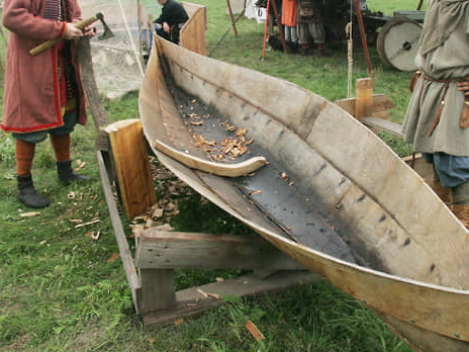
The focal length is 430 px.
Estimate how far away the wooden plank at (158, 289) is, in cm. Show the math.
Edges: (154, 268), (154, 312)
Real size: about 20.8 cm
Size in the image = 312 - 268 = 44 px
Distance = focal length * real size / size in the image = 430 * 20.8 / 44 = 203.3 cm
